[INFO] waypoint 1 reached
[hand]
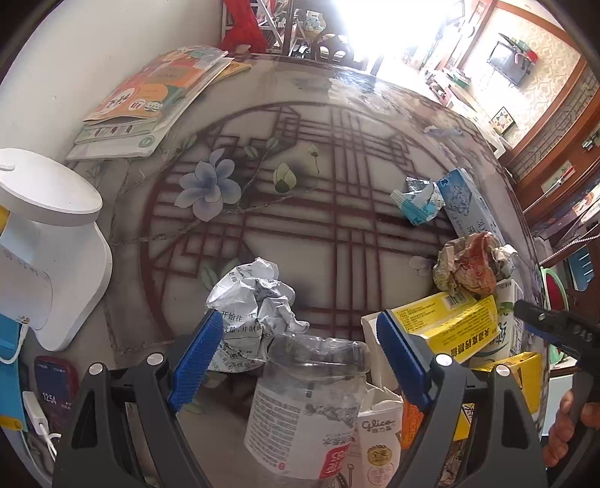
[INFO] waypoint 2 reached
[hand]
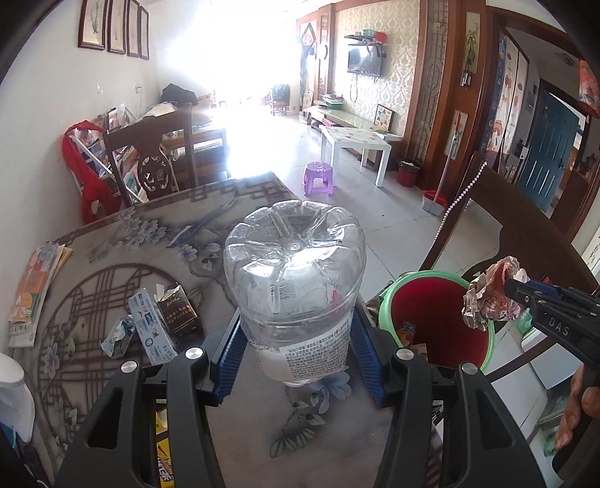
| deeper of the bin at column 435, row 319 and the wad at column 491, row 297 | the bin |
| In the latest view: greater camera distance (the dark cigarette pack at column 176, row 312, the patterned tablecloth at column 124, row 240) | the patterned tablecloth |
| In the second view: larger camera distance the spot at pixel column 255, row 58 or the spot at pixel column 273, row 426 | the spot at pixel column 255, row 58 |
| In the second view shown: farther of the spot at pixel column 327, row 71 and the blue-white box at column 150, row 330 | the spot at pixel column 327, row 71 |
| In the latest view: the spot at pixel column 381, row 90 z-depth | 2.20 m |
